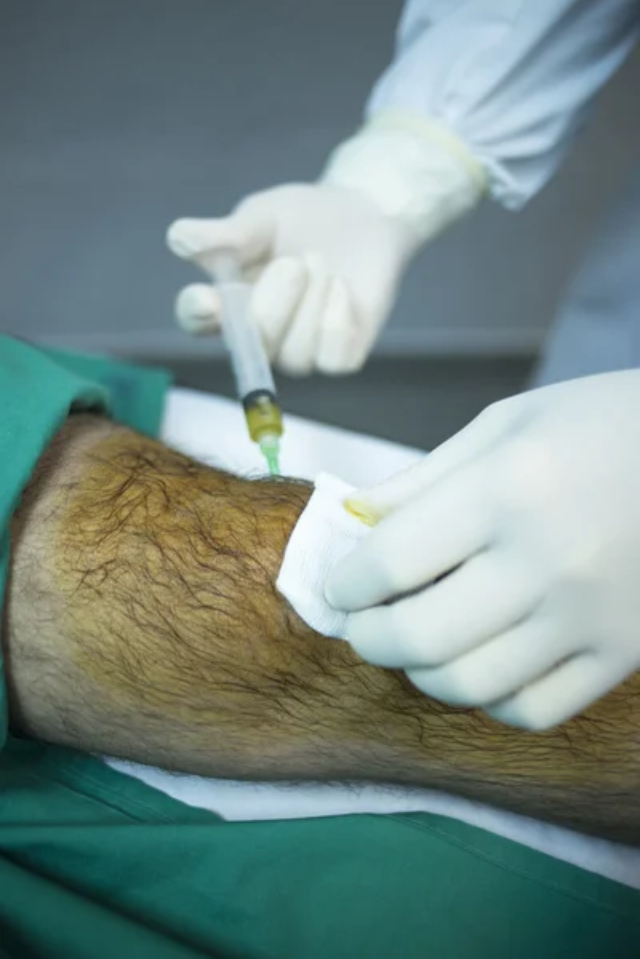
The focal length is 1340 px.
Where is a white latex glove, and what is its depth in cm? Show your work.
Position in the image: (335, 242)
Edge pixels: (191, 331), (466, 149)
Apparent span = √((466 - 191)² + (331 - 149)²) = 330 px
Actual span ≈ 17.2 cm
Distance from the camera = focal length × actual span / apparent span = 1340 × 17.2 / 330 = 69.8 cm
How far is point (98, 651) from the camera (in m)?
0.52
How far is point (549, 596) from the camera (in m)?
0.46
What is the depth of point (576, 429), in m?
0.46
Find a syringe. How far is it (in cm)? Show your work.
Position in the image: (248, 362)
Edge pixels: (223, 254), (277, 473)
Apparent span = √((277 - 223)² + (473 - 254)²) = 226 px
Actual span ≈ 10.2 cm
Distance from the camera = focal length × actual span / apparent span = 1340 × 10.2 / 226 = 60.5 cm
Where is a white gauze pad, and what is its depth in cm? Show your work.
Position in the image: (320, 555)
Edge pixels: (309, 625), (332, 477)
Apparent span = √((332 - 309)² + (625 - 477)²) = 150 px
Actual span ≈ 5.3 cm
Distance from the camera = focal length × actual span / apparent span = 1340 × 5.3 / 150 = 47.3 cm
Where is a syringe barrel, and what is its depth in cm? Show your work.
Position in the image: (244, 341)
Edge pixels: (229, 282), (255, 390)
Apparent span = √((255 - 229)² + (390 - 282)²) = 111 px
Actual span ≈ 5.1 cm
Distance from the camera = focal length × actual span / apparent span = 1340 × 5.1 / 111 = 61.6 cm
